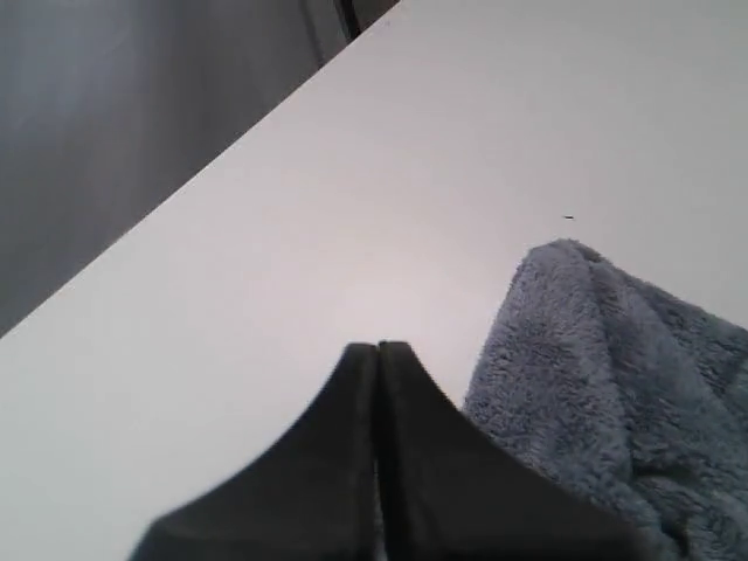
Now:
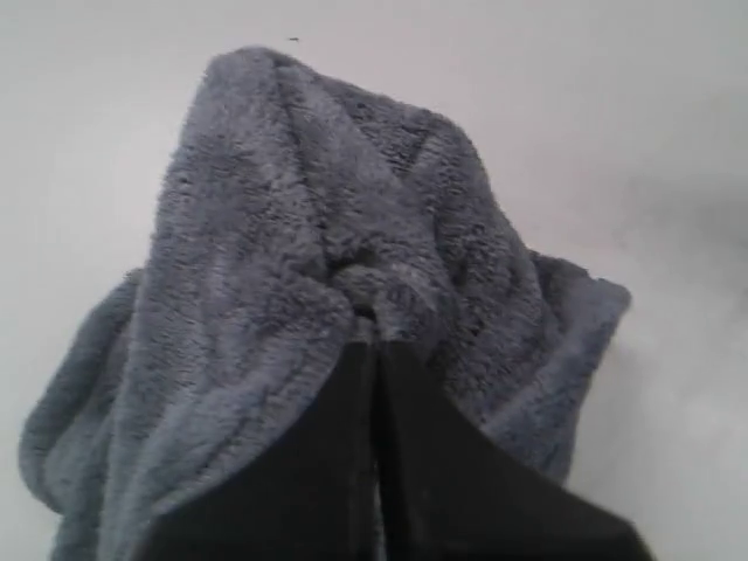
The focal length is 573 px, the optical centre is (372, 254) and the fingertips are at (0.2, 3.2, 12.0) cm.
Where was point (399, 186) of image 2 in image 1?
[721, 408]
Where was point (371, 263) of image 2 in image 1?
[683, 481]
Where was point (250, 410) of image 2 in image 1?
out of view
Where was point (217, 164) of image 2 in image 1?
[539, 350]
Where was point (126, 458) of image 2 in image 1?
out of view
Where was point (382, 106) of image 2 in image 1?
[696, 318]
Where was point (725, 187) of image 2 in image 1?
out of view
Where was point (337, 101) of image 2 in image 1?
[649, 305]
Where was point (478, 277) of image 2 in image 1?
out of view
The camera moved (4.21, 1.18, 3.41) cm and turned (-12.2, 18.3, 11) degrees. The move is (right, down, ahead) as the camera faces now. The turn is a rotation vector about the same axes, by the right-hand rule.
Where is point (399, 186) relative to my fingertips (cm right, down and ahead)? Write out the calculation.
In image 1: (721, 408)
Lens distortion: small
Without the rotation = (721, 408) rotated by (12.2, -18.3, -11) degrees = (509, 228)
Parallax in x = 509 - 399 = 110 px
Pixels from centre = 509 - 372 = 137 px
Depth = (focal length * move right - pixels from centre * move ahead) / parallax = (573 * 4.21 - 137 * 3.41) / 110 = (2412.33 - 467.17) / 110 = 1945.16 / 110 = 17.7 cm
Right of the camera = (x - centre x) * depth / focal length = (399 - 372) * 17.7 / 573 = 0.8 cm
Down from the camera = (y - centre y) * depth / focal length = (186 - 254) * 17.7 / 573 = -2.1 cm
Offset = (right, down, depth) - fingertips = (0.8, -2.1, 17.7) - (0.2, 3.2, 12.0) = (0.6, -5.3, 5.7) cm
Between the fingers? no
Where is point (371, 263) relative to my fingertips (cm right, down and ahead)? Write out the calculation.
In image 1: (683, 481)
Lens distortion: small
Without the rotation = (683, 481) rotated by (12.2, -18.3, -11) degrees = (487, 295)
Parallax in x = 487 - 371 = 116 px
Pixels from centre = 487 - 372 = 115 px
Depth = (focal length * move right - pixels from centre * move ahead) / parallax = (573 * 4.21 - 115 * 3.41) / 116 = (2412.33 - 392.15) / 116 = 2020.18 / 116 = 17.4 cm
Right of the camera = (x - centre x) * depth / focal length = (371 - 372) * 17.4 / 573 = 0.0 cm
Down from the camera = (y - centre y) * depth / focal length = (263 - 254) * 17.4 / 573 = 0.3 cm
Offset = (right, down, depth) - fingertips = (0.0, 0.3, 17.4) - (0.2, 3.2, 12.0) = (-0.2, -2.9, 5.4) cm
Between the fingers? no
